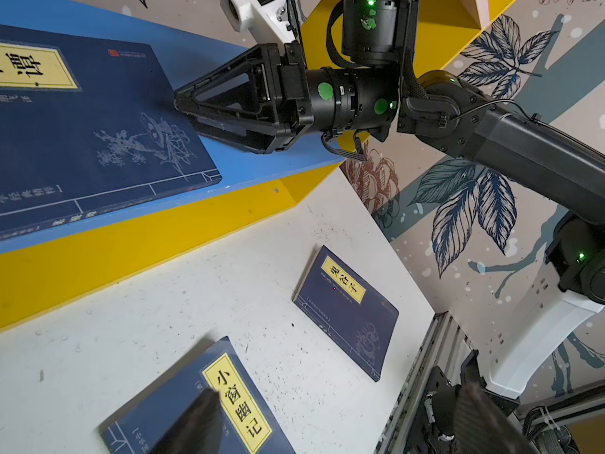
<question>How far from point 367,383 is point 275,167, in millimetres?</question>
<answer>344 millimeters</answer>
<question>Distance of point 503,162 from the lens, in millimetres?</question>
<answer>306 millimeters</answer>
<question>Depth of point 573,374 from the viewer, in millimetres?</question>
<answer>716 millimeters</answer>
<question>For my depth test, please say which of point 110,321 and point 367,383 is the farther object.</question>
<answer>Point 367,383</answer>
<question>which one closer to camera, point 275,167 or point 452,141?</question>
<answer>Point 452,141</answer>
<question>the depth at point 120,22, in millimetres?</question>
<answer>339 millimeters</answer>
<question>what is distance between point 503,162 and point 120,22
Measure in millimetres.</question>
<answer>393 millimeters</answer>
